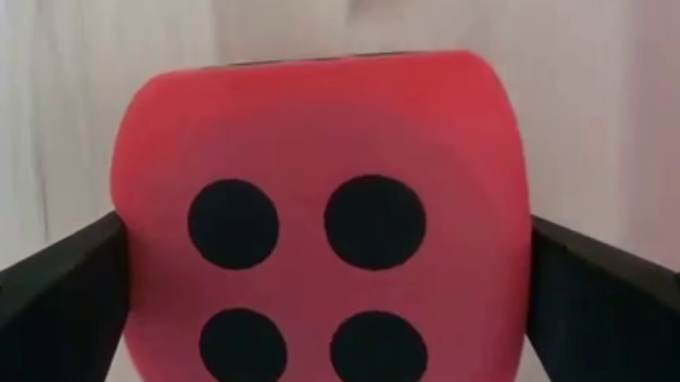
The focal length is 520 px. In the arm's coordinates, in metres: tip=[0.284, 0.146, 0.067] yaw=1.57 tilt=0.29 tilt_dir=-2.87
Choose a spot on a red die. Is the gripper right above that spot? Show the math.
Red die: pixel (327, 260)
Spot straight below the gripper: (324, 233)
Gap right in the image ≈ 0.000 m
Gap up in the image ≈ -0.002 m
Image right, in the arm's axes = (cos(yaw), sin(yaw)) = (cos(1.57), sin(1.57)) = (0.001, 1.000)
Image up, in the arm's axes = (-sin(yaw), cos(yaw)) = (-1.000, 0.001)
Move = gap right * image right + gap up * image up = 0.000 * (0.001, 1.000) + (-0.002) * (-1.000, 0.001) = (0.002, 0.000) m
New position = tip + move = (0.284, 0.146) + (0.002, 0.000) = (0.286, 0.146) m
Distance to move = sqrt(0.002^2 + 0.000^2) = 0.002 m
Lined up (within 0.02 m)? 0.002 < 0.02, so yes
